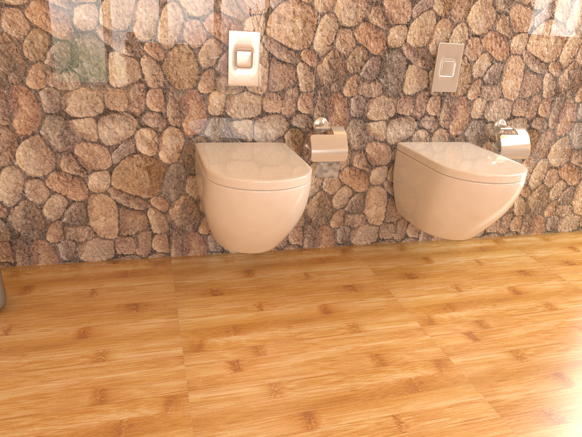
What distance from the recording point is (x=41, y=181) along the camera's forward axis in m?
1.89

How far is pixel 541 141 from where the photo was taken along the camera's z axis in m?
2.44

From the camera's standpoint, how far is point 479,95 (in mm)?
2256

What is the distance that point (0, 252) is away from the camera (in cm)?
195

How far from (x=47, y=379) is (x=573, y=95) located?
248 centimetres

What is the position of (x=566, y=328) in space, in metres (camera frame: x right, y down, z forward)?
(1.01, 0.40, 1.85)

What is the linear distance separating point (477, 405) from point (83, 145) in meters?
1.60

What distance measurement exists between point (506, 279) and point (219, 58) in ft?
4.94

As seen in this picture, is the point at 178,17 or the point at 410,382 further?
the point at 178,17

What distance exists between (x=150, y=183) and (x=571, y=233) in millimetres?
2208

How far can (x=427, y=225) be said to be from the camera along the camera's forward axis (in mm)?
2096

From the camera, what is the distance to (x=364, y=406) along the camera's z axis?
1.41 meters

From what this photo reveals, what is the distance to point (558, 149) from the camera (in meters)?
2.49

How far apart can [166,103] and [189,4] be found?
14.2 inches

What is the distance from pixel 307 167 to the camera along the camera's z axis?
176 cm

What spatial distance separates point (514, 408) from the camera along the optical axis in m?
1.44

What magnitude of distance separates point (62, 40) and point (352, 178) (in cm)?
125

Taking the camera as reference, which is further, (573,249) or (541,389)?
(573,249)

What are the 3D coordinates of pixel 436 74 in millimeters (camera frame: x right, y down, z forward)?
(618, -611, 2147)

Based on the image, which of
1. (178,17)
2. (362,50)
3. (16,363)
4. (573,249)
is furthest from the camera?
(573,249)

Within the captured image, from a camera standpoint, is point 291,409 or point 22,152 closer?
point 291,409

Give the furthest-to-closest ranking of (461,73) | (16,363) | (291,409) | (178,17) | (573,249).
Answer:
(573,249) > (461,73) > (178,17) > (16,363) > (291,409)

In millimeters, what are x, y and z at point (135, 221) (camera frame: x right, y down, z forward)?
(-631, 13, 2046)
